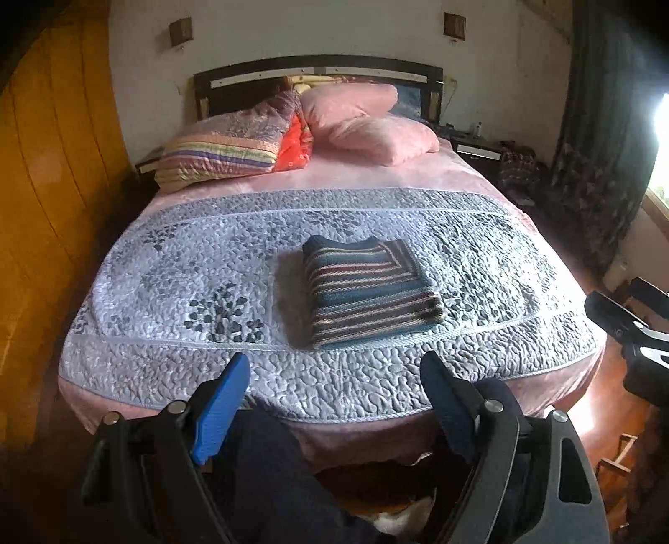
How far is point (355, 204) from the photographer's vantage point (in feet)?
3.31

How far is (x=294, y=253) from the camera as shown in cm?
82.6

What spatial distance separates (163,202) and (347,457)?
53.80 inches

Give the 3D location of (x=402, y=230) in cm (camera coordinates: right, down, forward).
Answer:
(26.1, -20.6, 90.0)

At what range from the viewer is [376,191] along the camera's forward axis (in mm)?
1074

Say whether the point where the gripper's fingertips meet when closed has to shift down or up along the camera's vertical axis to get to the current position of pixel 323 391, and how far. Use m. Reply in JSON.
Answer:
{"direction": "down", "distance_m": 0.195}

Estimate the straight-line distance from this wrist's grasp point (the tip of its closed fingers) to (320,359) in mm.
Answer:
479

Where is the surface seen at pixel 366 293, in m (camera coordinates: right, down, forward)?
(0.087, 0.017, 0.628)

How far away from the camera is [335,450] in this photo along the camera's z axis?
0.55 metres

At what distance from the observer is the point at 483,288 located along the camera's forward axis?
720 mm

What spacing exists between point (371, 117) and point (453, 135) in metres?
0.92

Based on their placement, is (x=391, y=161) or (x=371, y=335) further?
(x=391, y=161)

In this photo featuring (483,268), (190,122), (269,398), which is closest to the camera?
(269,398)

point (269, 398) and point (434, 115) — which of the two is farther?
point (434, 115)

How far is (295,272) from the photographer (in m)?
0.77

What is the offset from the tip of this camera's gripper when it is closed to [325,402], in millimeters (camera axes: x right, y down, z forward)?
(-11, 214, 386)

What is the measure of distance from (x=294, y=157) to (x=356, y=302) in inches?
37.02

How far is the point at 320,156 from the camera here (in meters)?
1.33

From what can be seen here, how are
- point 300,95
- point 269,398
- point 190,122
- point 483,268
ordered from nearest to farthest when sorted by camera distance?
1. point 269,398
2. point 483,268
3. point 300,95
4. point 190,122

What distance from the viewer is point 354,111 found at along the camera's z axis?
1.26m

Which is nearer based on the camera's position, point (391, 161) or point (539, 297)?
point (539, 297)

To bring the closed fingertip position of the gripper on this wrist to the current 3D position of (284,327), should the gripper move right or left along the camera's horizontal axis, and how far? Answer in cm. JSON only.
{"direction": "left", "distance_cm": 12.0}

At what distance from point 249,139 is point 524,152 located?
97.51 inches

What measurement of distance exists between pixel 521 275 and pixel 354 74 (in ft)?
6.03

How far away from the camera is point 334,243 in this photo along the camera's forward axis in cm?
73.5

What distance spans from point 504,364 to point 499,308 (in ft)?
0.66

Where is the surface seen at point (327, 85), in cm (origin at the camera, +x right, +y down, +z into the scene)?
(-2.4, -121.5, 119.8)
